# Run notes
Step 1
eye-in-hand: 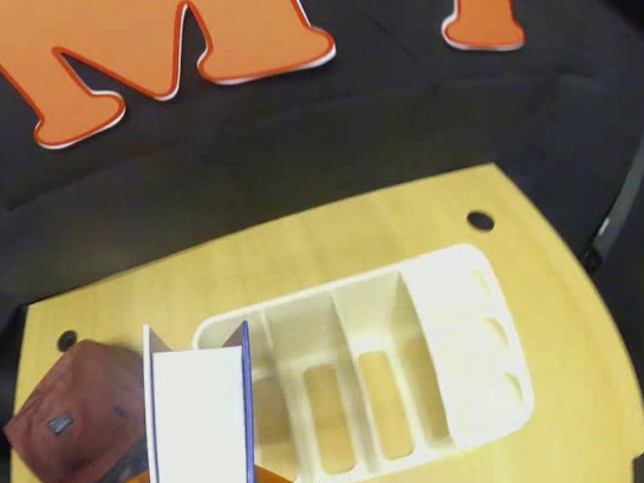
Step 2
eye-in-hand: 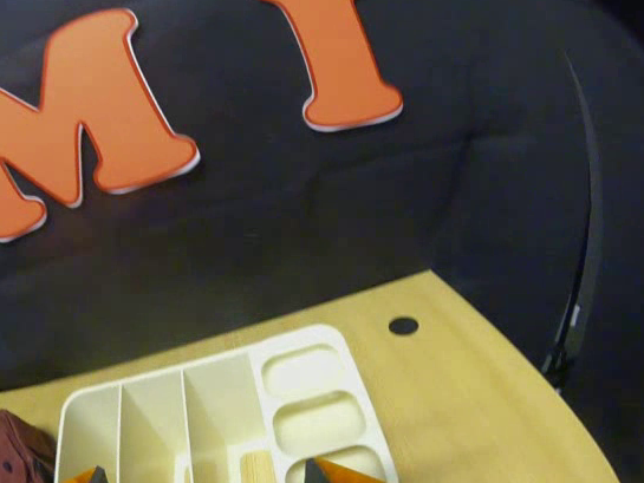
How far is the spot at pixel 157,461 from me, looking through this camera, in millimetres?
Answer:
Roughly 386mm.
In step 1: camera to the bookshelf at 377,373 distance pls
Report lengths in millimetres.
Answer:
I'd estimate 509mm.
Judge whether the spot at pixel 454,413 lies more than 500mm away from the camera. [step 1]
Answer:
no
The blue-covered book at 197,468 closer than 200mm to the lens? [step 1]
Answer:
yes
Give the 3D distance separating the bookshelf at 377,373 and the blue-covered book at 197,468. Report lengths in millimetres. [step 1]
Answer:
It comes to 457mm.
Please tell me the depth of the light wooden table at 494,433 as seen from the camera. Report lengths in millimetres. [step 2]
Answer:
Around 392mm.
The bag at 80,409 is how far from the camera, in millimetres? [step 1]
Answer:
Estimated at 408mm.
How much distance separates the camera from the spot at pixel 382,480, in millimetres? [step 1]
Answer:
I'd estimate 405mm.
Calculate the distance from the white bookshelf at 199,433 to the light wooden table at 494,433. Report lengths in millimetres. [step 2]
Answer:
My estimate is 381mm.
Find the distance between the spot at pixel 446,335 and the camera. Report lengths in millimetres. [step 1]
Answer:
Depth: 380mm.
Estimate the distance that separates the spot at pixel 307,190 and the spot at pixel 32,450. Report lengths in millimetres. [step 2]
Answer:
602mm or so.
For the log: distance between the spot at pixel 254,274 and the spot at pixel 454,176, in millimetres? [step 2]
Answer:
~395mm
